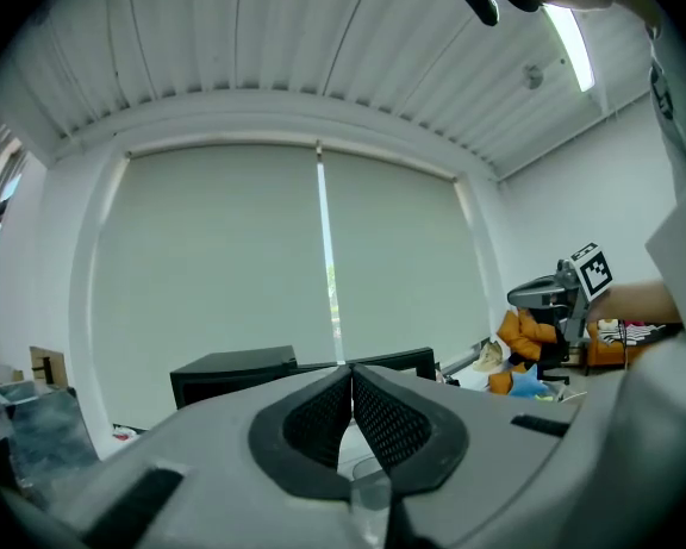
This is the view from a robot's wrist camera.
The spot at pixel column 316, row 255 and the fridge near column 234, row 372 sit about 0.9 metres from each other.
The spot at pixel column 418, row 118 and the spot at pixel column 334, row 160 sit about 1.1 metres from each other.
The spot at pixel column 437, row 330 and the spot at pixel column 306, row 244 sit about 1.3 metres from each other.
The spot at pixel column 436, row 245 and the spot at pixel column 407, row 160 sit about 1.0 metres from each other.
